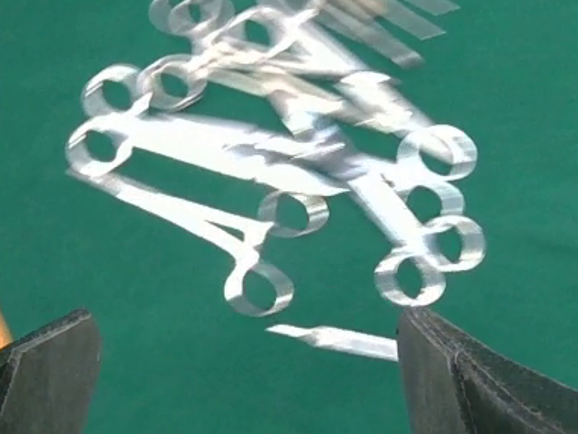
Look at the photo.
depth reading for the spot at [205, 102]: 11.9 in
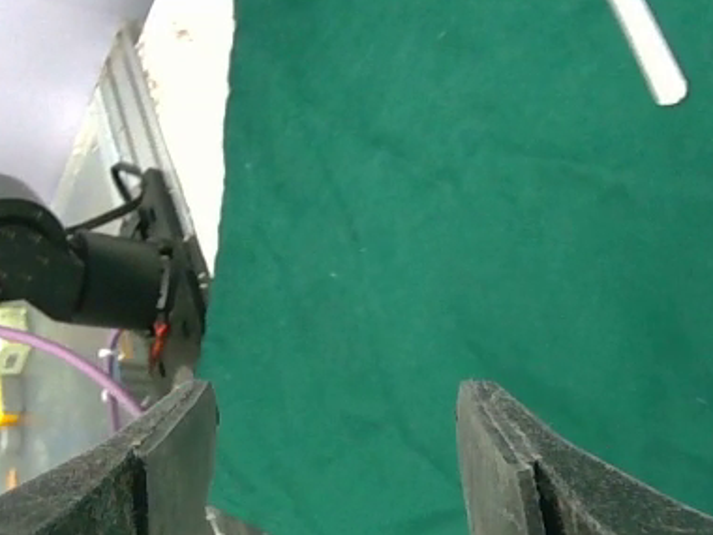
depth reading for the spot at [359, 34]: 14.3 in
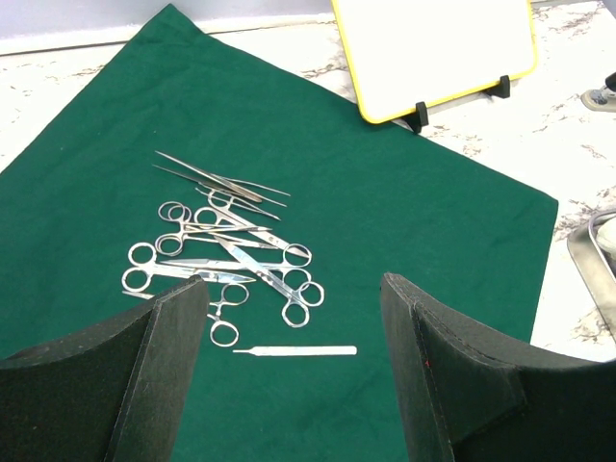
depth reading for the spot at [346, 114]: 19.5 in
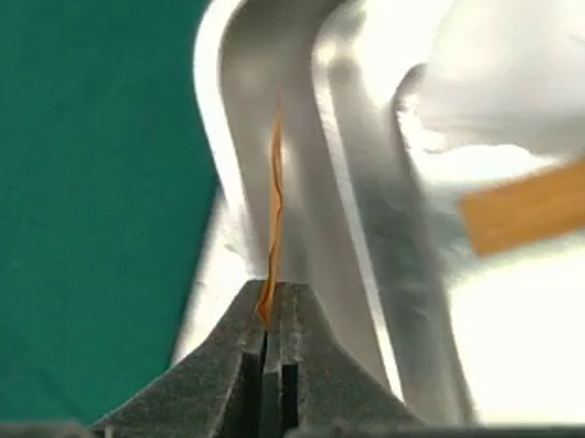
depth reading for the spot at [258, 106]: 9.0 in
